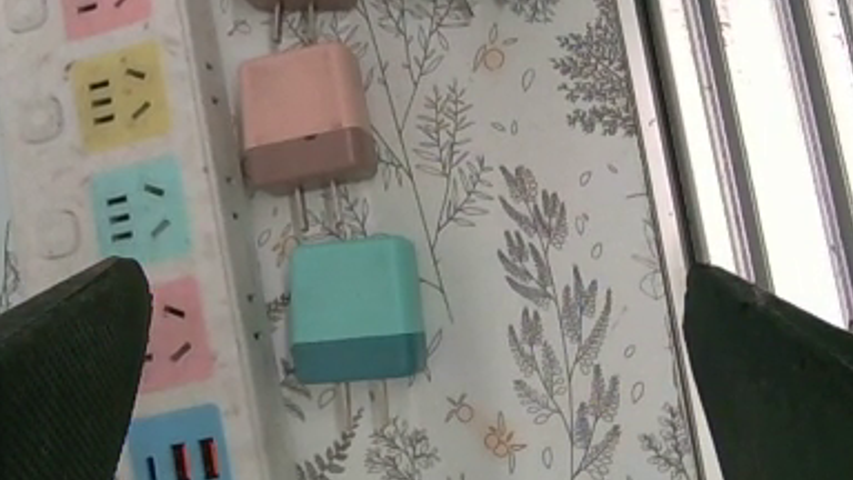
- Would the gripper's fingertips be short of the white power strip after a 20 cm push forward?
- No
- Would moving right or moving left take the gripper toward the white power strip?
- Left
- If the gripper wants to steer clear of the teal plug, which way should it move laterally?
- Right
